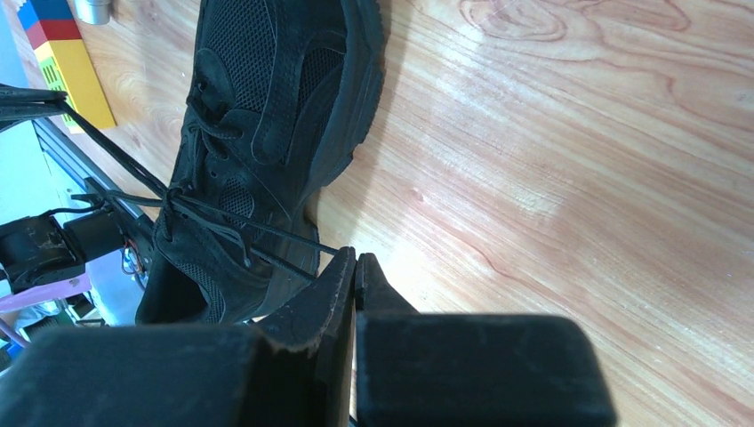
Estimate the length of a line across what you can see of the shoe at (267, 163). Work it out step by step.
Physical span ≈ 8.8 cm
Edges: (180, 145), (335, 177)
Span in the image = √((335 − 180)² + (177 − 145)²) = 158 px
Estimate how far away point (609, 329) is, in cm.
18.1
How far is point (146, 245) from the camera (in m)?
0.527
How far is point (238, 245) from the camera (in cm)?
21.4
